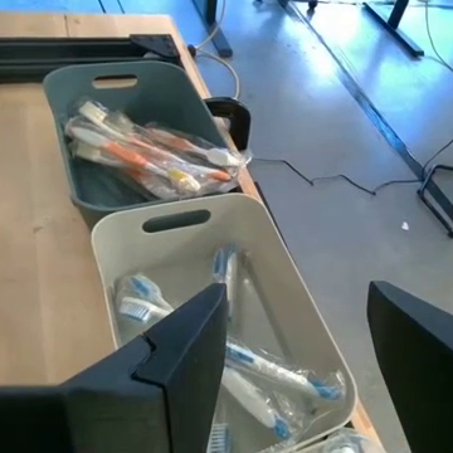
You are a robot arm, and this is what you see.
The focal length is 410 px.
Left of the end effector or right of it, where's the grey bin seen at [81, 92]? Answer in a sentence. The answer is left.
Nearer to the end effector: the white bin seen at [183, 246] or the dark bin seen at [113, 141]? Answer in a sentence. The closer one is the white bin.
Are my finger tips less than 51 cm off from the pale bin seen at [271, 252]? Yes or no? Yes.
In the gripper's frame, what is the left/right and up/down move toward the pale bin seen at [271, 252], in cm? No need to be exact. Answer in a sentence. It's 1 cm left and 8 cm down in the gripper's frame.
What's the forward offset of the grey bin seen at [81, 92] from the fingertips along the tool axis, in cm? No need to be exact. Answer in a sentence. It's 35 cm.
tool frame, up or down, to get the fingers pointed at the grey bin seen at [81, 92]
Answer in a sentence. In the gripper's own frame, pointing straight at the grey bin seen at [81, 92] requires the gripper to move up.
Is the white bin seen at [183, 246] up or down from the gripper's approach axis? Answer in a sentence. Go down.
